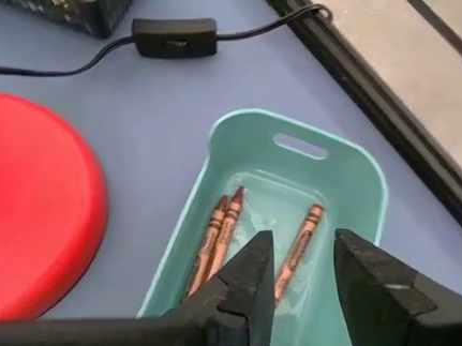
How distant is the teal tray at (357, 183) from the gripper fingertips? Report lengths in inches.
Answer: 4.4
